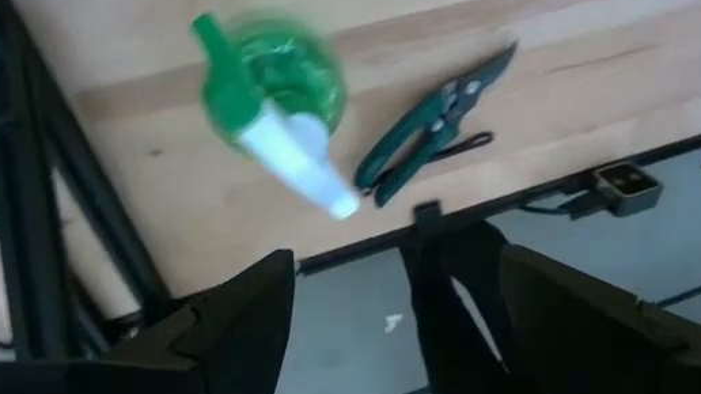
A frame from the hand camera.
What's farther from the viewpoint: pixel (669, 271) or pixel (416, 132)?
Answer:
Pixel (669, 271)
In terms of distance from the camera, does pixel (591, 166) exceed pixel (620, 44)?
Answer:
Yes
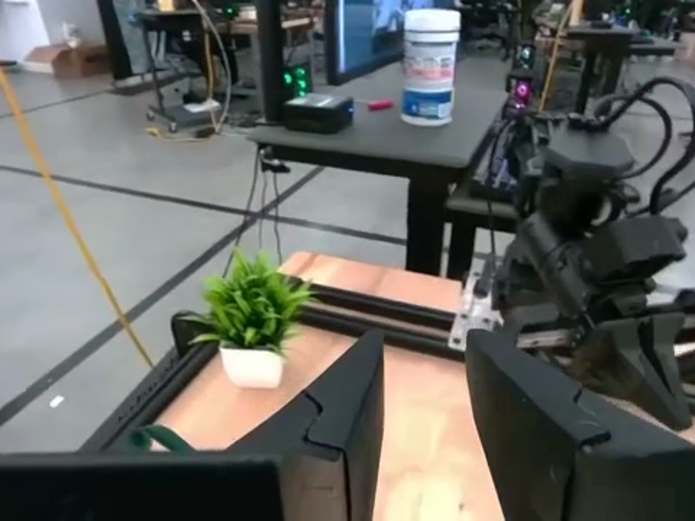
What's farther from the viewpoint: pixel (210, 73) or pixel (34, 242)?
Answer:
Pixel (210, 73)
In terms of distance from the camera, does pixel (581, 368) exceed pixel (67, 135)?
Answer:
No
